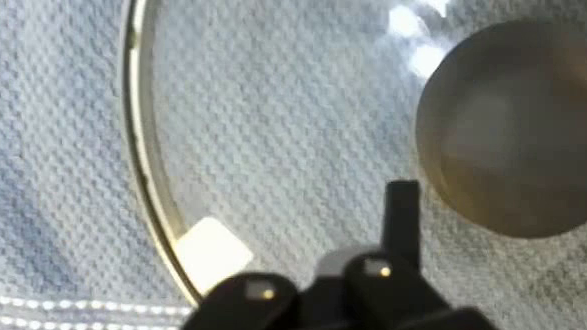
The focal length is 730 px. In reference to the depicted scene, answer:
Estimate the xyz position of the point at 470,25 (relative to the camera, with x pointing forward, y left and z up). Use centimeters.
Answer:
(24.1, -5.9, 4.7)

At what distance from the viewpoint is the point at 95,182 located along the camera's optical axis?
0.926ft

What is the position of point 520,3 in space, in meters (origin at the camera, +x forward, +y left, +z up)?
(0.233, -0.075, 0.054)

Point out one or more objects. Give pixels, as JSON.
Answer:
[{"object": "knob", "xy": [526, 128]}]

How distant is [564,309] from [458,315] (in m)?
0.176

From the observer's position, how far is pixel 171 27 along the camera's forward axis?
0.261m

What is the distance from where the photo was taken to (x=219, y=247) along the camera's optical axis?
27.4 centimetres

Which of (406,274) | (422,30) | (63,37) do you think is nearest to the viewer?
(406,274)

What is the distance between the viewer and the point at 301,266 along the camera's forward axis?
275mm

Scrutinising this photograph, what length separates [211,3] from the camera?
25.6 centimetres

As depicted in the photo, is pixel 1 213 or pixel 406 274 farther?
pixel 1 213

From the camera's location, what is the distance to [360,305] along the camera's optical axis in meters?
0.113

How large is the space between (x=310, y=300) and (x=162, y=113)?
157mm

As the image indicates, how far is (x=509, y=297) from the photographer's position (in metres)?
0.259

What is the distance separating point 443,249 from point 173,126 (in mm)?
104

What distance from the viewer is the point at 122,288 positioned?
0.960 feet

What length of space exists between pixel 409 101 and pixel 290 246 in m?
0.070

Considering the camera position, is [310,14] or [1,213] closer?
[310,14]
